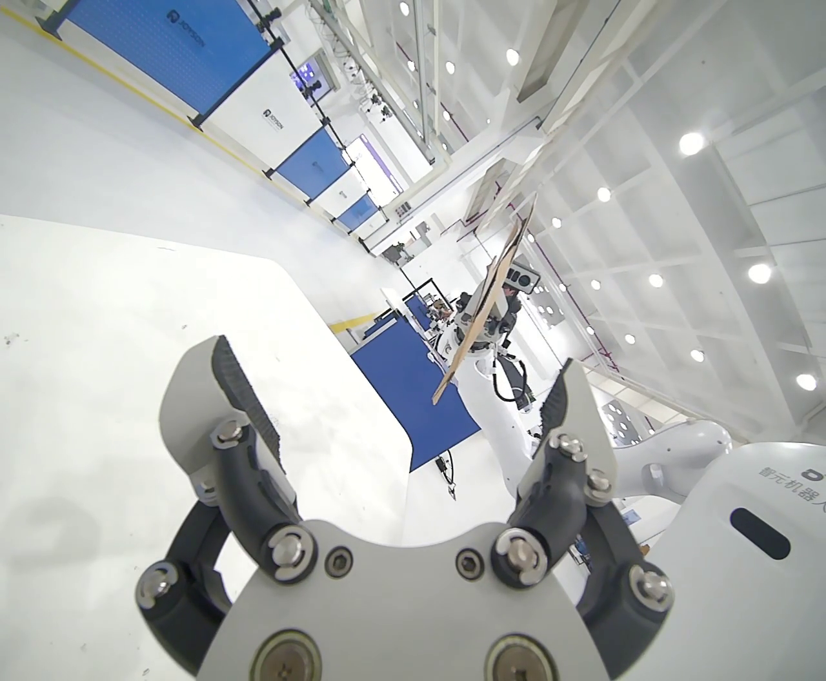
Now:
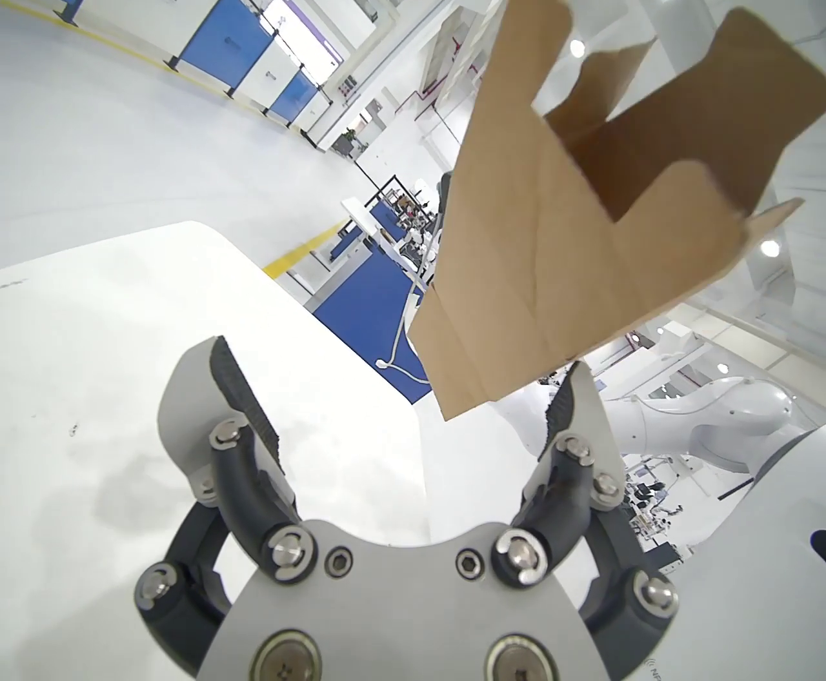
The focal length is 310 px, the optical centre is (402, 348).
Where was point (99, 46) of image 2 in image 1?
[217, 150]
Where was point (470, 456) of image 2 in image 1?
hidden
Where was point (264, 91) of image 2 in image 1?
[335, 205]
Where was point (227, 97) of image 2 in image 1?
[305, 205]
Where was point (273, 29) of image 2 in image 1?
[351, 161]
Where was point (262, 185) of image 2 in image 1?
[318, 271]
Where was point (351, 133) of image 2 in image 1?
[401, 245]
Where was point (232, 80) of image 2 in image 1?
[312, 193]
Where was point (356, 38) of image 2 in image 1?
[416, 175]
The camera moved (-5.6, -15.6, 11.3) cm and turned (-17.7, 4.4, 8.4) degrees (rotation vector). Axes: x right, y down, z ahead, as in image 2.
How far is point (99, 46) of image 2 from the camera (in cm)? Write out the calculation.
In image 1: (217, 150)
Lens distortion: too large to triangulate
Depth: about 212.2 cm
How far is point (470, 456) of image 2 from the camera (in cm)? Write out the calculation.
In image 1: hidden, so can't triangulate
Depth: about 297.1 cm
